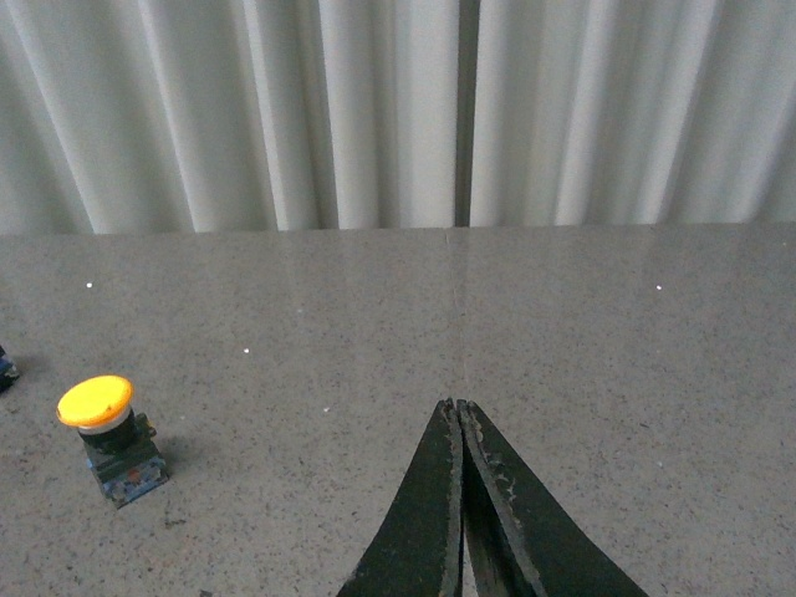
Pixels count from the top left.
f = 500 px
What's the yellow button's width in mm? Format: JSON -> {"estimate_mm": 37}
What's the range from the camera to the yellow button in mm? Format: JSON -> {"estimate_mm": 279}
